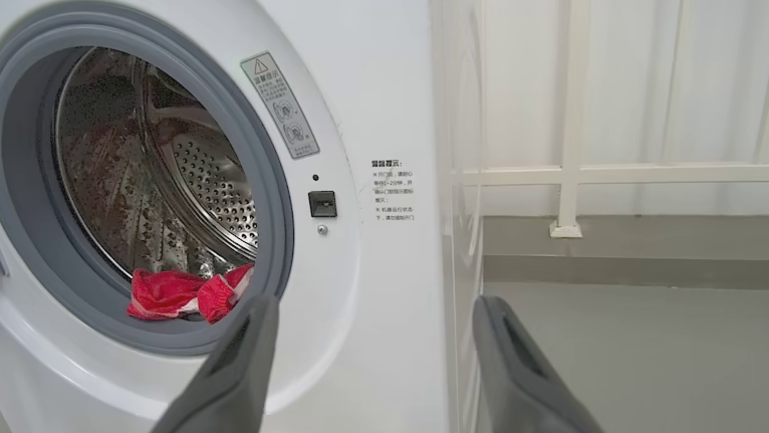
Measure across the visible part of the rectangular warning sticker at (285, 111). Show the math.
True span ≈ 8.2 cm
Endpoints: (254, 57), (309, 154)
Span in pixels = √((309 - 254)² + (154 - 57)²) = 112 px
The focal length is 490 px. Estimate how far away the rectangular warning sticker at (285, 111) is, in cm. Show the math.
Distance = focal length × true span / span in pixels = 490 × 8.2 / 112 = 35.9 cm
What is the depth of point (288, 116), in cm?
38.4
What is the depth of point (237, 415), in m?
0.084
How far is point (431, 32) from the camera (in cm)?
31.8
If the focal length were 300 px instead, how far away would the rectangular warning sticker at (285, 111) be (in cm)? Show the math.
Distance = focal length × true span / span in pixels = 300 × 8.2 / 112 = 22.0 cm
